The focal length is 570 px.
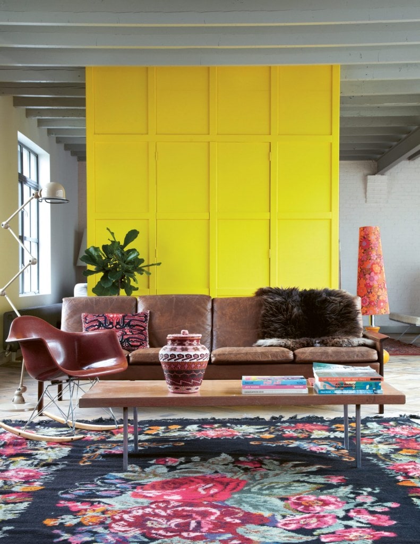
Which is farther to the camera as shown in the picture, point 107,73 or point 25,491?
point 107,73

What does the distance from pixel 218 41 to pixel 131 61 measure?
1100mm

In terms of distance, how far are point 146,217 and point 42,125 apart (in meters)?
3.21

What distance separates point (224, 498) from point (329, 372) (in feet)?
2.68

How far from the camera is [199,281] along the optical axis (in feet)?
22.4

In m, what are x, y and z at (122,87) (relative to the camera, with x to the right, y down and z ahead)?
(-1.04, -2.18, 6.79)

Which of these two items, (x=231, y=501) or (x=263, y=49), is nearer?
(x=231, y=501)

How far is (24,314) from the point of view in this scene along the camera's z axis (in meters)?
7.37

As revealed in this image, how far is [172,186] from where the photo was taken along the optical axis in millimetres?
6785

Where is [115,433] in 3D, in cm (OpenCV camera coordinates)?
(-58, 98, 348)

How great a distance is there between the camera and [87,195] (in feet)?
22.3

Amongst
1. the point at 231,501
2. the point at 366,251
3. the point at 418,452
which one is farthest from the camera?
the point at 366,251

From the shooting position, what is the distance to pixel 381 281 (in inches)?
284

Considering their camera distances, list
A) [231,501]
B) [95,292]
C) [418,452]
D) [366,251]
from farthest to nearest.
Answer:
1. [366,251]
2. [95,292]
3. [418,452]
4. [231,501]

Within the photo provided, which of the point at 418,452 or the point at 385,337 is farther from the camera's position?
the point at 385,337

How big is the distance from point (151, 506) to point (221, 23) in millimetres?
4457

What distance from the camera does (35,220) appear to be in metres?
9.13

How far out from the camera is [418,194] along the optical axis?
1130 cm

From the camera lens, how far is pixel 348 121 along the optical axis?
354 inches

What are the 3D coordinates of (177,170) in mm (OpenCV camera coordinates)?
(-390, -1203, 6777)

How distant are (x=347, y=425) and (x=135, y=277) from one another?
364 cm

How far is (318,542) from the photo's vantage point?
197 cm

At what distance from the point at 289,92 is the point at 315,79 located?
13.5 inches
